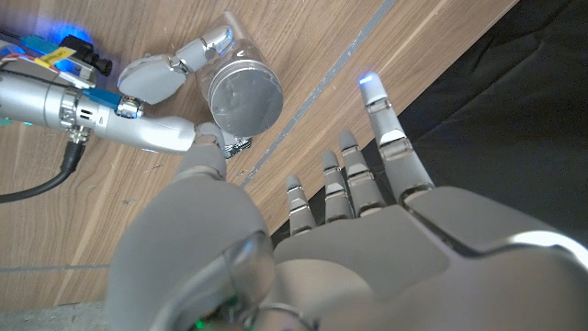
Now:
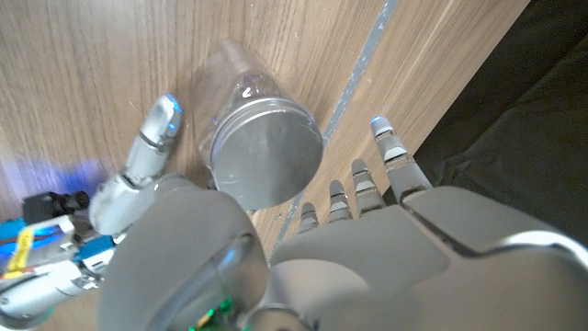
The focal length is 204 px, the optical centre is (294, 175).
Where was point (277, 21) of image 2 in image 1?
[287, 20]
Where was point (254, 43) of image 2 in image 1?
[267, 27]
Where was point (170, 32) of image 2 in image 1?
out of view
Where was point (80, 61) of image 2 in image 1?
out of view
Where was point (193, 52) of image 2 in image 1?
[226, 14]
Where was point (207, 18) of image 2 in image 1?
out of view
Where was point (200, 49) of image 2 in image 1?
[231, 14]
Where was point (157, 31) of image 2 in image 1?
out of view
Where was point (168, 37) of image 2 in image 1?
out of view
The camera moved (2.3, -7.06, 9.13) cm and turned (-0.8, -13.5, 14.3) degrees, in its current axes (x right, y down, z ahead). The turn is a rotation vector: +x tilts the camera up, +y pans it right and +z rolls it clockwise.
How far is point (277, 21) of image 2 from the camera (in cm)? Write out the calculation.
Same point in image 1: (287, 20)
Lens distortion: small, but non-square pixels can throw off triangulation
Depth ≈ 20.1 cm
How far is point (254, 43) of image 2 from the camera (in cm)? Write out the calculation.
Same point in image 1: (267, 27)
Lens distortion: small, but non-square pixels can throw off triangulation
Depth ≈ 20.3 cm
